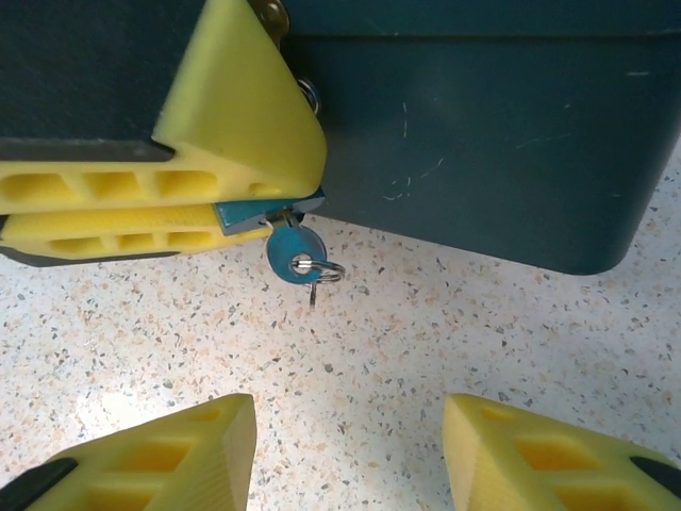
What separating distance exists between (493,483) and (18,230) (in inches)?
3.76

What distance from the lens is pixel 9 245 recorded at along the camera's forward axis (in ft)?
0.275

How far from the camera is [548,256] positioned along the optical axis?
0.104 meters

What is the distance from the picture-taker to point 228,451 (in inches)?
2.97

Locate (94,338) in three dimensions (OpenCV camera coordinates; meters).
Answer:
(-0.114, 0.036, 0.191)

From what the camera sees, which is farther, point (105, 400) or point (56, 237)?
point (105, 400)

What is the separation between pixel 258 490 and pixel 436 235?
0.123 metres

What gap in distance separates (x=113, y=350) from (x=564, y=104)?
19.5 centimetres

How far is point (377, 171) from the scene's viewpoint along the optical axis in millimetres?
110

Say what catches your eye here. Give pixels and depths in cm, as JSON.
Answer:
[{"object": "key", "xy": [289, 253], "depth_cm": 9.1}]

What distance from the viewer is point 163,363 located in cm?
18.3

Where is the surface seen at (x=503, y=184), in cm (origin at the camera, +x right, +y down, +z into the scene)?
(3.7, -1.7, 9.6)

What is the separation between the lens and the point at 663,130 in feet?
0.244

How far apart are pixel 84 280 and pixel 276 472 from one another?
12.9cm

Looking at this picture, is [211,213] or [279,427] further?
[279,427]

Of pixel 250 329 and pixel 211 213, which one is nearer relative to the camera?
pixel 211 213

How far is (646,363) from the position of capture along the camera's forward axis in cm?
16.4

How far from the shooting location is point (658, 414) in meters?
0.157
